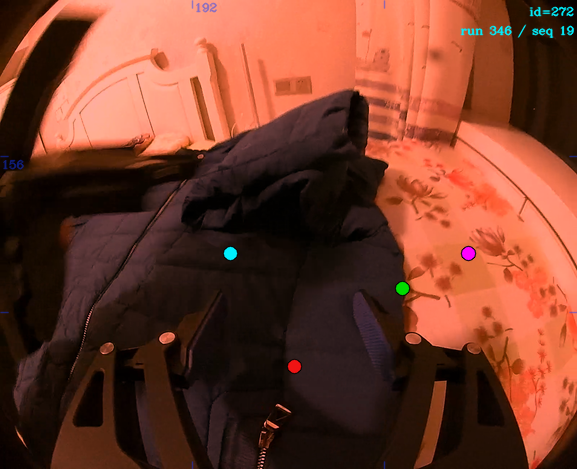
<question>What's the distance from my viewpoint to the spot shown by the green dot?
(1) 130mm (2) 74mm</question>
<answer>1</answer>
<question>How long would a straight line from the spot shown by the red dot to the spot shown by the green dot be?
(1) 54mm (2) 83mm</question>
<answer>2</answer>
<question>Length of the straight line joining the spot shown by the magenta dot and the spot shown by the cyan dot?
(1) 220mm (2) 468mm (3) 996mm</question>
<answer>1</answer>
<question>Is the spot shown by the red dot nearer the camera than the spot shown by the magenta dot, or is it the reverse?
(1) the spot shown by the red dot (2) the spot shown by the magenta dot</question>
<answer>1</answer>
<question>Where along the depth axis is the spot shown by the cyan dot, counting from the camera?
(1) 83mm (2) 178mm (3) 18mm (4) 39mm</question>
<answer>2</answer>
